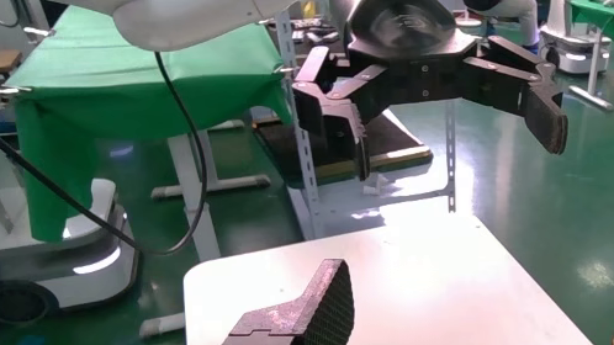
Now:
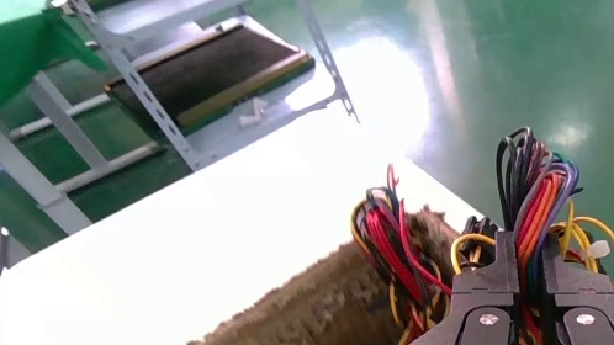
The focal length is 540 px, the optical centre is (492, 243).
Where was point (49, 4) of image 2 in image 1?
[277, 69]
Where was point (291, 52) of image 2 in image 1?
[416, 144]
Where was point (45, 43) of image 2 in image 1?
[260, 94]
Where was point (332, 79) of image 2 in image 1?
[446, 177]
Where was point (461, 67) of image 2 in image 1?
[542, 193]
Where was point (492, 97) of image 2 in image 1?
[564, 228]
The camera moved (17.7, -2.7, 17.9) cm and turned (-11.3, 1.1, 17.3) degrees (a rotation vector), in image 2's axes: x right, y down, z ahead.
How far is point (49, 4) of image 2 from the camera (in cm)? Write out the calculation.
Match in image 1: (277, 69)
Lens distortion: small
Corrected for the turn = (277, 69) rotated by (11.3, -1.1, -17.3) degrees = (186, 24)
Parallax in x = 186 - 49 = 137 px
Pixels from centre = 186 - 492 = -306 px
Depth = (focal length × move right - pixels from centre × move ahead) / parallax = (540 × 17.7 - (-306) × 17.9) / 137 = (9558 - (-5477.4)) / 137 = 15035.4 / 137 = 109.7 cm
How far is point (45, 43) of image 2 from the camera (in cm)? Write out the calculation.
Match in image 1: (260, 94)
Lens distortion: too large to triangulate
Estimated depth ≈ 110.8 cm
